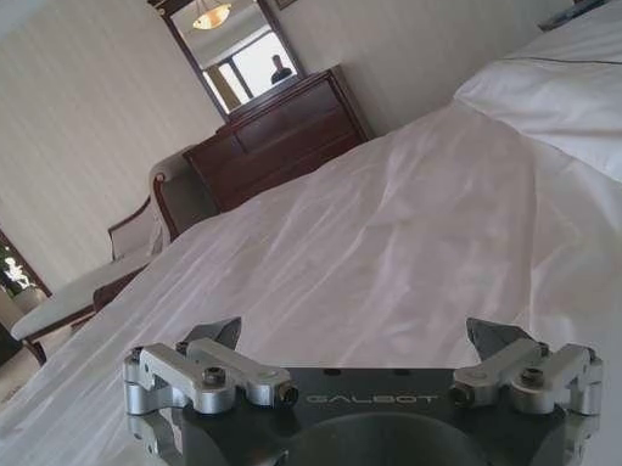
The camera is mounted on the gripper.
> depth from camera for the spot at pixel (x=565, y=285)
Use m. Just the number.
0.42
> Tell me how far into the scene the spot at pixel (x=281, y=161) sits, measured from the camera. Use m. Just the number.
3.16
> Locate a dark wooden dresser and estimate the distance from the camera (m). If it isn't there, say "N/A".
(x=275, y=141), 3.12m
